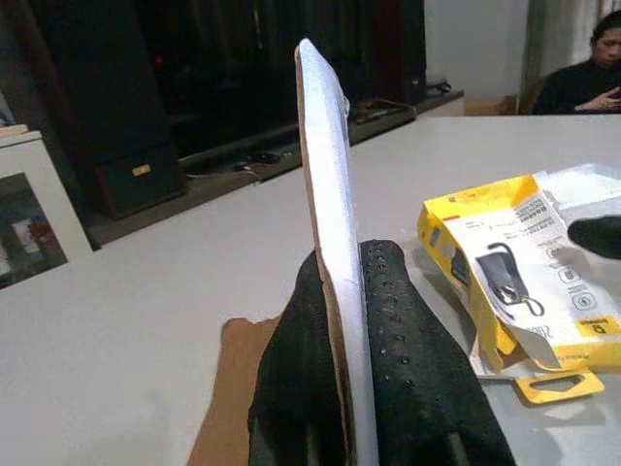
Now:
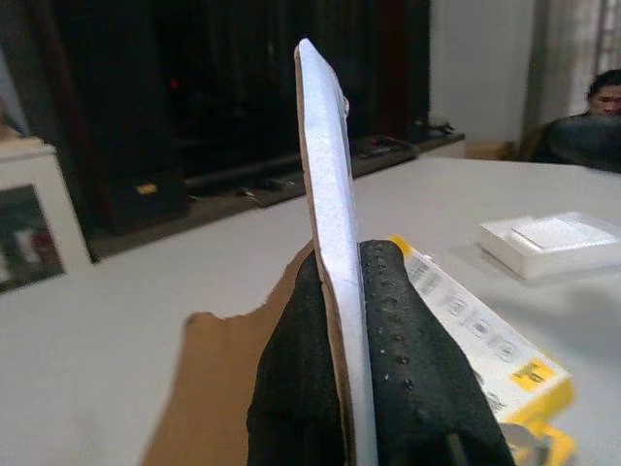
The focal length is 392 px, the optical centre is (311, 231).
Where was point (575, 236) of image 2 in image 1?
[595, 188]
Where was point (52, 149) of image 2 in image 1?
[38, 133]
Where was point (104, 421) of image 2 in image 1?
[119, 413]
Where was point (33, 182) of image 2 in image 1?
[24, 170]
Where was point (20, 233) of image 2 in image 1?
[18, 224]
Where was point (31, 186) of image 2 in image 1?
[23, 175]
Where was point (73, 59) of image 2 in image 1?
[49, 37]
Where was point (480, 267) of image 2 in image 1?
hidden
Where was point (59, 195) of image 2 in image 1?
[52, 183]
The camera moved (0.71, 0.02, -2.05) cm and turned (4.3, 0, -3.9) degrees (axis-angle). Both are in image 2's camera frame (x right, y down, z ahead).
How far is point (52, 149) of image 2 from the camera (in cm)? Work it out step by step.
Match in image 1: (38, 133)
Lens distortion: small
With the camera's turn undone = (38, 133) rotated by (-4.3, 0, 3.9) degrees = (49, 146)
Disparity in x = 49 - 52 = -3 px, too small to triangulate
Depth by eye ≈ 88.0 cm
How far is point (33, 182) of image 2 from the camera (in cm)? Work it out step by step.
Match in image 1: (24, 170)
Lens distortion: small
With the camera's turn undone = (24, 170) rotated by (-4.3, 0, 3.9) degrees = (31, 181)
Disparity in x = 31 - 33 = -2 px, too small to triangulate
Depth by eye ≈ 87.4 cm
